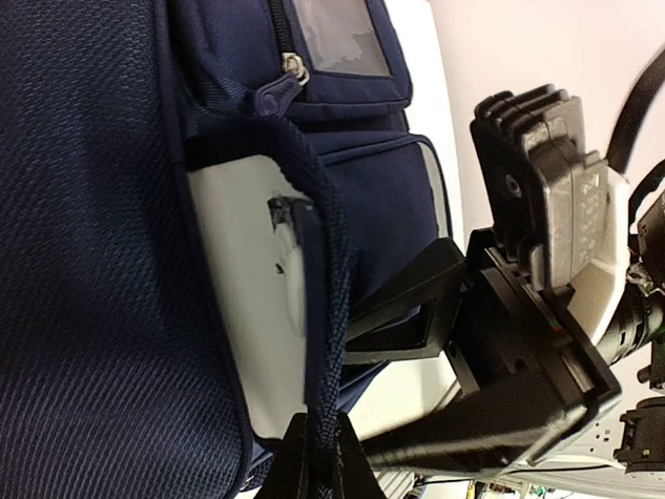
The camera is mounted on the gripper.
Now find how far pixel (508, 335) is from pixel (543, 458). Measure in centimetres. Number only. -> 5.8
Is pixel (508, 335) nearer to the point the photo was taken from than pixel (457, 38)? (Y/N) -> Y
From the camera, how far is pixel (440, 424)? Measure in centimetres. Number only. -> 10.2
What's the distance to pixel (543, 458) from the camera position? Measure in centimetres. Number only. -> 11.3
